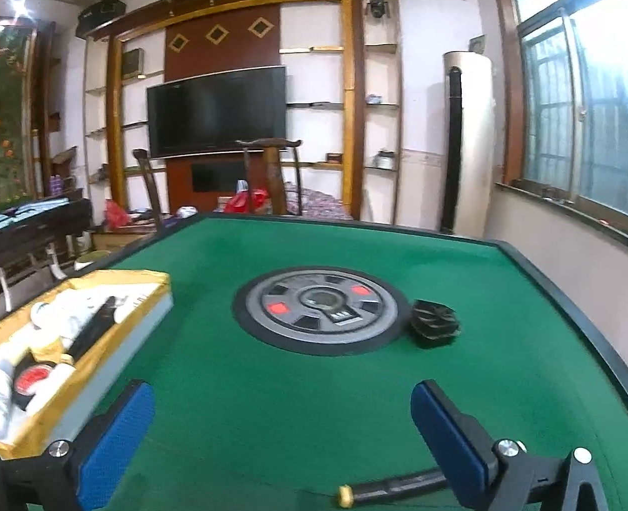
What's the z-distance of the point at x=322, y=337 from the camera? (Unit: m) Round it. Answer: 0.3 m
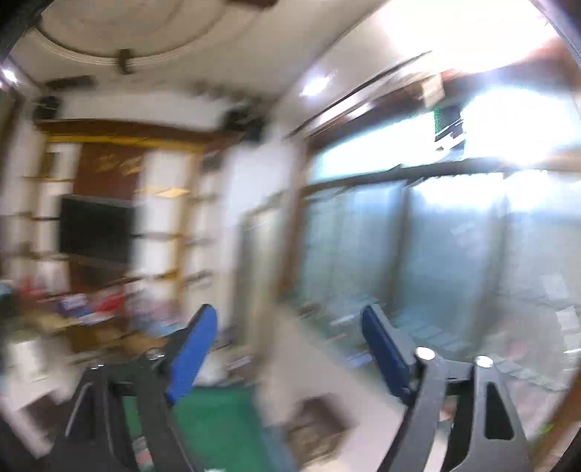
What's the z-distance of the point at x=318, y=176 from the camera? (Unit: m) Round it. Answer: 2.3 m
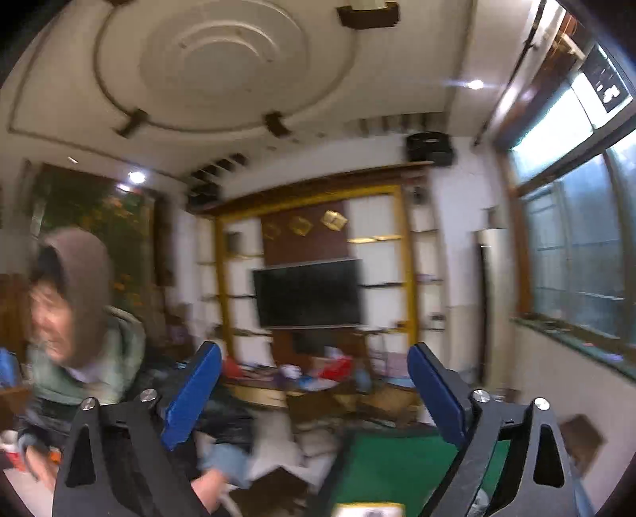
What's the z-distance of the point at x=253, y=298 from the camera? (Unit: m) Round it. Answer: 2.9 m
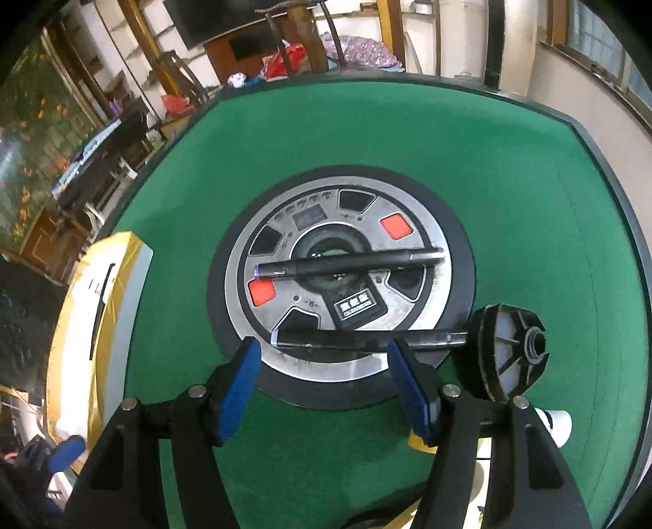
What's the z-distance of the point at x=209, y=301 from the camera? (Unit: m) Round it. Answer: 0.2 m
